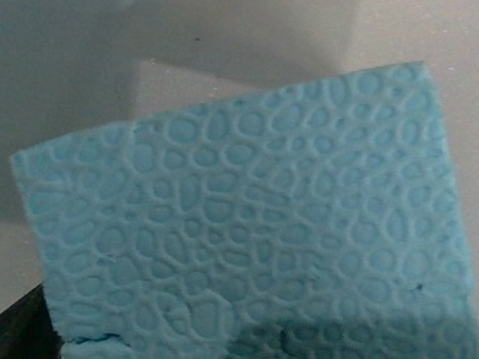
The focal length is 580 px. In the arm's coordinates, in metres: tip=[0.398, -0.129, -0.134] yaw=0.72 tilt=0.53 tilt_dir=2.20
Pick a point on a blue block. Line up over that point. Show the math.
Blue block: pixel (248, 291)
Spot straight below the gripper: (289, 303)
Gap right in the image ~ -0.010 m
Gap up in the image ~ 0.006 m
Image right, in the arm's axes = (cos(yaw), sin(yaw)) = (cos(0.72), sin(0.72)) = (0.752, 0.659)
Image up, in the arm's axes = (-sin(yaw), cos(yaw)) = (-0.659, 0.752)
Move = gap right * image right + gap up * image up = -0.010 * (0.752, 0.659) + 0.006 * (-0.659, 0.752) = (-0.011, -0.002) m
Goal = tip + move = (0.398, -0.129) + (-0.011, -0.002) = (0.387, -0.131) m
Length of the move = sqrt((-0.011)**2 + (-0.002)**2) = 0.011 m
Already lined up (within 0.02 m)? 0.011 < 0.02, so yes
